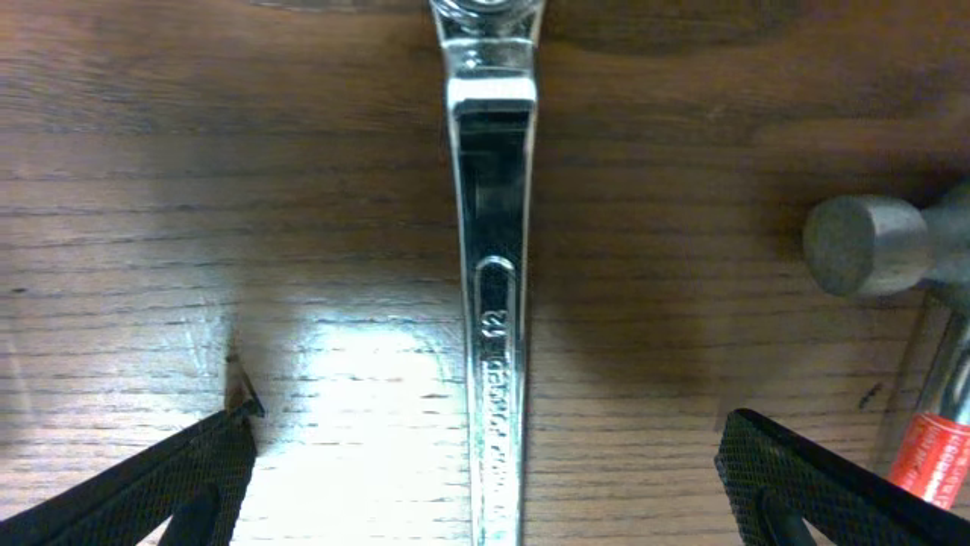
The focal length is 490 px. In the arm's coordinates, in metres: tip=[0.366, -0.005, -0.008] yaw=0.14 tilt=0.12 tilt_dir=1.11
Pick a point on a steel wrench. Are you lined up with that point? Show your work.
Steel wrench: pixel (493, 228)
Where the gripper would land: (479, 447)
Error right in the image ~ 0.002 m
Error up in the image ~ 0.047 m
Image right, in the arm's axes = (cos(yaw), sin(yaw)) = (cos(0.14), sin(0.14)) = (0.990, 0.140)
Image up, in the arm's axes = (-sin(yaw), cos(yaw)) = (-0.140, 0.990)
Move = error right * image right + error up * image up = 0.002 * (0.990, 0.140) + 0.047 * (-0.140, 0.990) = (-0.005, 0.047) m
New position = tip + move = (0.366, -0.005) + (-0.005, 0.047) = (0.361, 0.042) m
Distance to move = sqrt((-0.005)**2 + 0.047**2) = 0.047 m
Lined up (within 0.02 m)? 0.047 >= 0.02, so no
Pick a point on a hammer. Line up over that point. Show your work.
Hammer: pixel (870, 249)
Where the gripper would land: (479, 447)
Error right in the image ~ 0.058 m
Error up in the image ~ 0.043 m
Image right, in the arm's axes = (cos(yaw), sin(yaw)) = (cos(0.14), sin(0.14)) = (0.990, 0.140)
Image up, in the arm's axes = (-sin(yaw), cos(yaw)) = (-0.140, 0.990)
Move = error right * image right + error up * image up = 0.058 * (0.990, 0.140) + 0.043 * (-0.140, 0.990) = (0.051, 0.051) m
New position = tip + move = (0.366, -0.005) + (0.051, 0.051) = (0.417, 0.046) m
Distance to move = sqrt(0.051**2 + 0.051**2) = 0.072 m
Lined up to begin with (within 0.02 m)? 0.072 >= 0.02, so no
